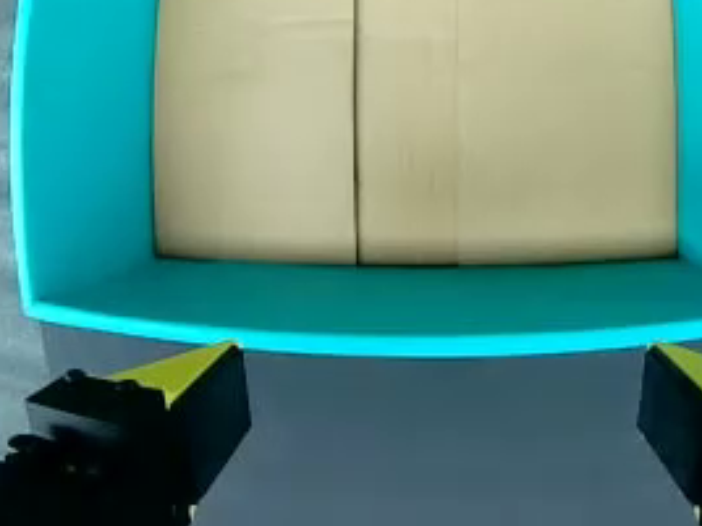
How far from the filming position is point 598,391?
1.153 feet

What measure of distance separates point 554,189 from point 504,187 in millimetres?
32

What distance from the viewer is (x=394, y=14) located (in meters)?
0.317

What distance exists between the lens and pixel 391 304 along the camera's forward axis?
0.268 m

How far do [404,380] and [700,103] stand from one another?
10.27 inches

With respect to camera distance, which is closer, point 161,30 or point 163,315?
point 163,315

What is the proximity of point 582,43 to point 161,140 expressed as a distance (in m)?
0.288

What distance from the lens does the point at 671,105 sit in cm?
30.2

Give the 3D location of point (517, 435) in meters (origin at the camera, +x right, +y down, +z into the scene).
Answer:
(0.111, 0.126, 0.368)

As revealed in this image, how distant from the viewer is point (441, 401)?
37.0 cm

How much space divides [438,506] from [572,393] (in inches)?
5.24

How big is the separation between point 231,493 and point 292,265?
0.680ft

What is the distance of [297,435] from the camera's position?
1.294 feet

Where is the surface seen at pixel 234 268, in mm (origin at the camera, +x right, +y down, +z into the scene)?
(-75, 5, 353)

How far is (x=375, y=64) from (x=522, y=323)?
18.8cm

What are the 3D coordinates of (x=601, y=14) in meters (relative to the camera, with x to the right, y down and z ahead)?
(0.156, -0.154, 0.296)

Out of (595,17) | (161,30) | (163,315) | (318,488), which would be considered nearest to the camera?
(163,315)

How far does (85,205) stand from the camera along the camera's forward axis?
0.293 m

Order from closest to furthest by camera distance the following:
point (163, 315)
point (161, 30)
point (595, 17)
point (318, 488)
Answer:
point (163, 315), point (595, 17), point (161, 30), point (318, 488)

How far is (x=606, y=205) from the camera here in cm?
32.1

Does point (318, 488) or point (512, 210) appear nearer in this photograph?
point (512, 210)

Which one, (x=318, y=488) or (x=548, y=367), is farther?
(x=318, y=488)

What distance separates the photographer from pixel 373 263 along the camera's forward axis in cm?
35.3
